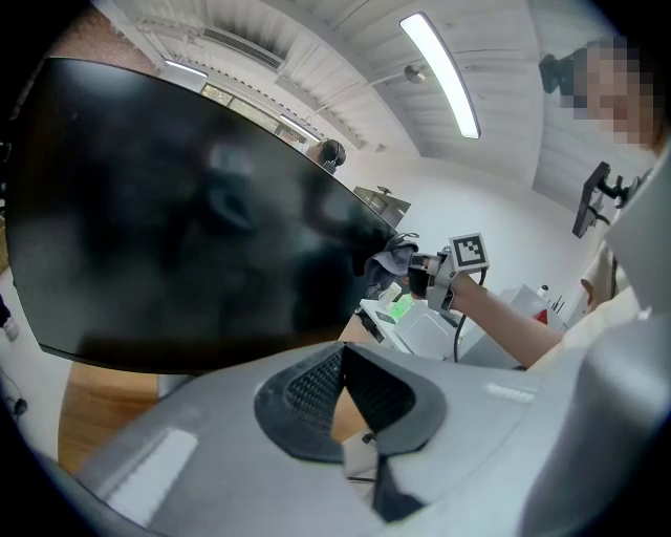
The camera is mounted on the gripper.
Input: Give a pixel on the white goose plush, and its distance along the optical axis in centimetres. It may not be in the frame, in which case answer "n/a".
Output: n/a
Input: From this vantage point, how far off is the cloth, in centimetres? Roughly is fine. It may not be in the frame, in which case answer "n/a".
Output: ~31 cm.
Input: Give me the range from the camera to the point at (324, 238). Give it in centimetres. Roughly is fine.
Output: ~22 cm.
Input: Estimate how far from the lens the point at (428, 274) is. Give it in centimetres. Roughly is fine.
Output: ~31 cm.
